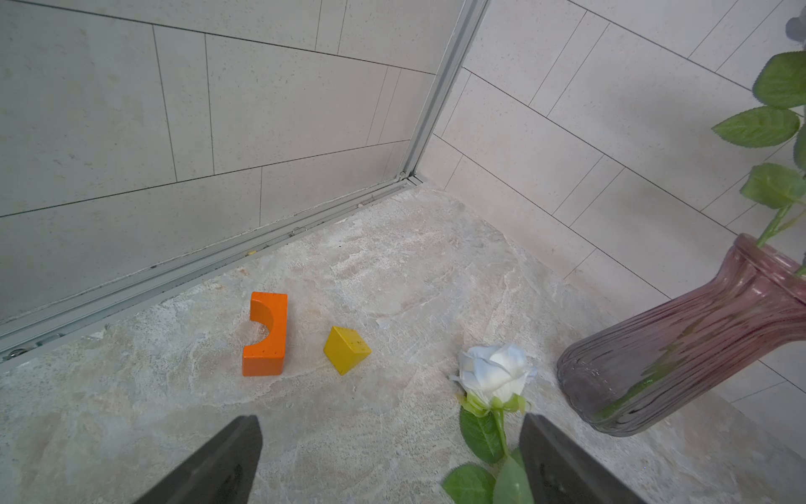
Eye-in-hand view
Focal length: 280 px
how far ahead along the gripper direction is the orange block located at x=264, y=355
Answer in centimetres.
The orange block located at x=264, y=355 is 10.0 cm ahead.
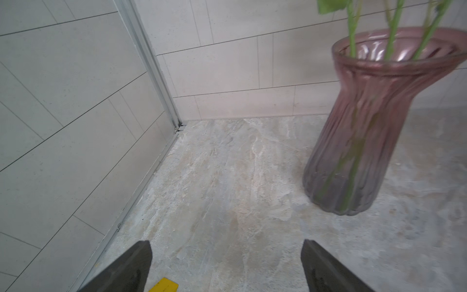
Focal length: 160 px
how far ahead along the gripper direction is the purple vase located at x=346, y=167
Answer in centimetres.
The purple vase located at x=346, y=167 is 12.2 cm ahead.
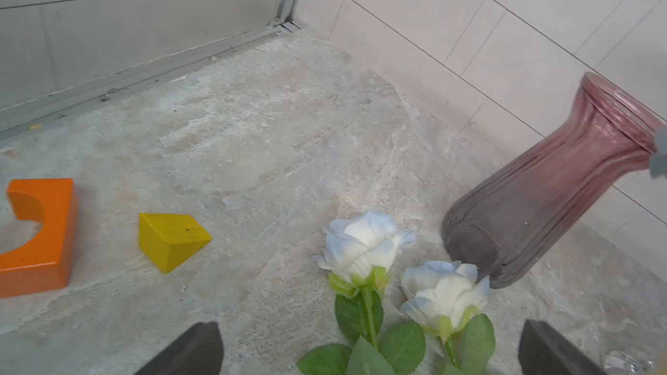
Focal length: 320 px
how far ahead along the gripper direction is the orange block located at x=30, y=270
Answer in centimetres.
The orange block located at x=30, y=270 is 6.9 cm ahead.
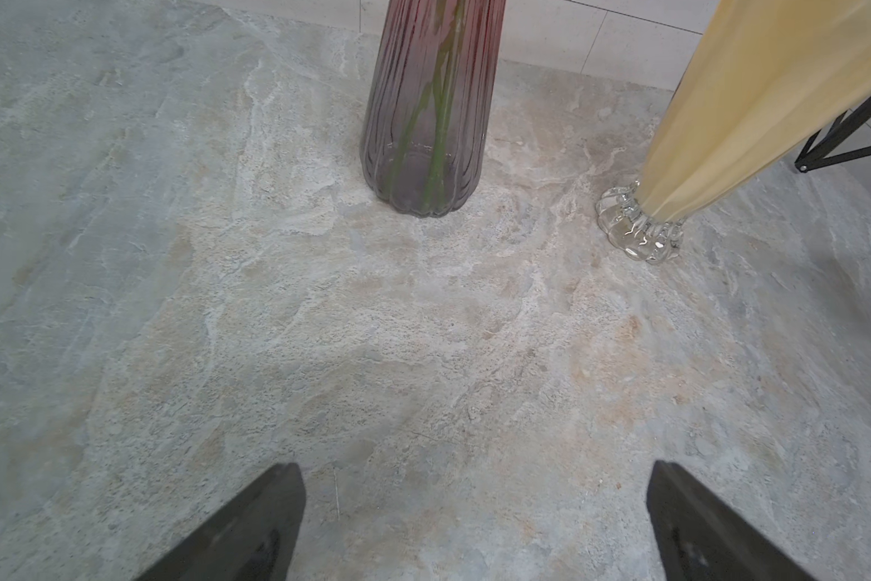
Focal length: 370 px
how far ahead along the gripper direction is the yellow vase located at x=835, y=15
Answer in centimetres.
The yellow vase located at x=835, y=15 is 16.2 cm ahead.
